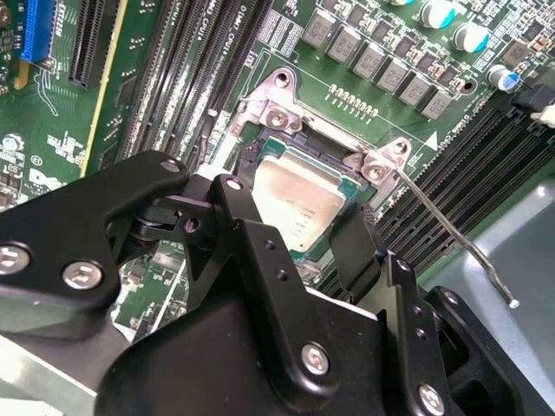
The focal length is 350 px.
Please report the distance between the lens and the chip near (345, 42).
Approx. 11.5cm
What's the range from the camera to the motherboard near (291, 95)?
Approx. 13.2cm
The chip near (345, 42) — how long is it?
Approx. 1.1cm
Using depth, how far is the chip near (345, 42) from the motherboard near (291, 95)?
Approx. 2.7cm
